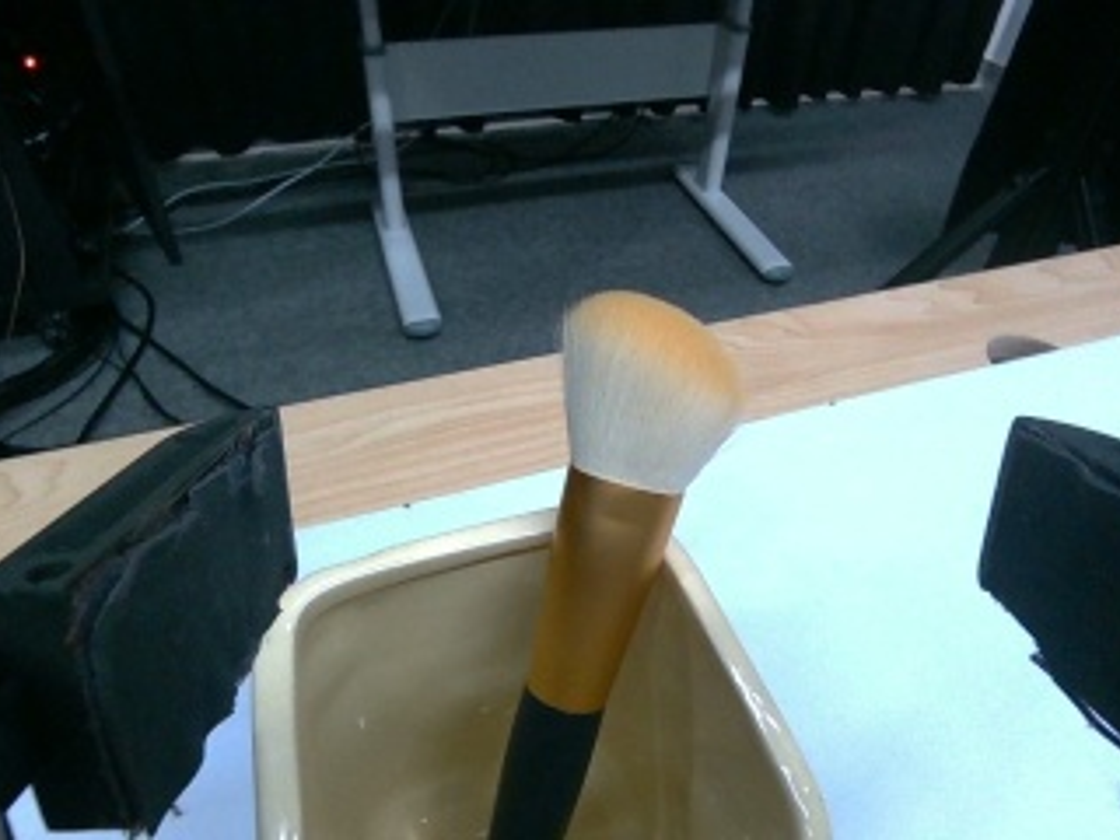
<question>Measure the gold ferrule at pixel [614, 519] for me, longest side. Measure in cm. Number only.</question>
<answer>4.4</answer>
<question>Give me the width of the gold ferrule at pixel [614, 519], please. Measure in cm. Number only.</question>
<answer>1.8</answer>
